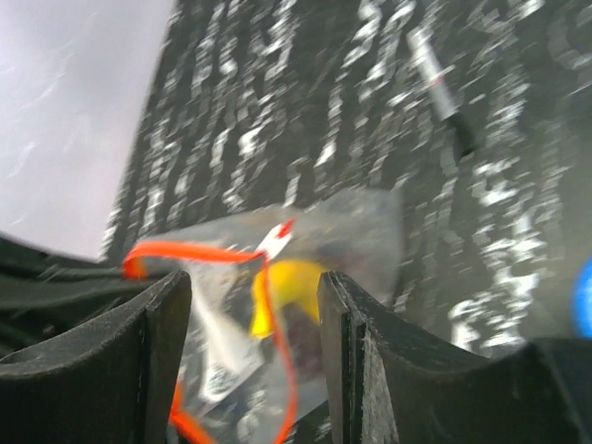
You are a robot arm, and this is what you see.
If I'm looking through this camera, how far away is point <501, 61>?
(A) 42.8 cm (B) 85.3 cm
A
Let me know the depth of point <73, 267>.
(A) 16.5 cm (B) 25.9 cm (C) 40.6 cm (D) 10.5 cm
B
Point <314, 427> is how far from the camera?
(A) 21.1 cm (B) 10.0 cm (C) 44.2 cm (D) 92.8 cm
C
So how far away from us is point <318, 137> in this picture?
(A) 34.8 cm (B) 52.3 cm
B
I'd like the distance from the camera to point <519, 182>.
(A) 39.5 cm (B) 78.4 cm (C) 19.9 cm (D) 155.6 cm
A
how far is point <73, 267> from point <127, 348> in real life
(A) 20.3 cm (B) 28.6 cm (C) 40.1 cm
A
